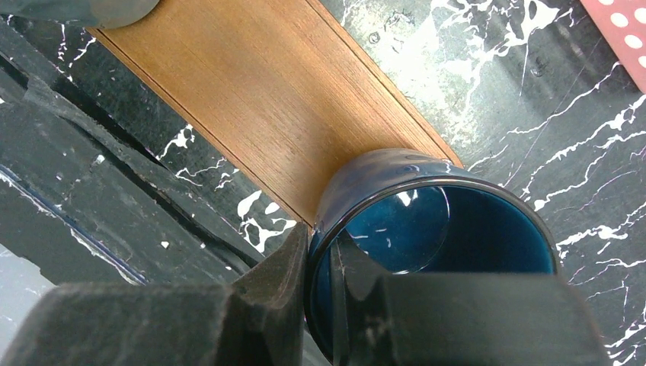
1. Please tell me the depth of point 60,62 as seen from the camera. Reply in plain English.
The distance from the camera to point 60,62 is 21.4 cm.
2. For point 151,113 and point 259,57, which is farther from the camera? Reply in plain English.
Checking point 151,113 against point 259,57, the farther from the camera turns out to be point 151,113.
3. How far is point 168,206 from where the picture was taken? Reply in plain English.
From the viewpoint of this photo, point 168,206 is 24.9 cm away.
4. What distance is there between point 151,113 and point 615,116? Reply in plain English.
The distance separating point 151,113 and point 615,116 is roughly 30.6 cm.
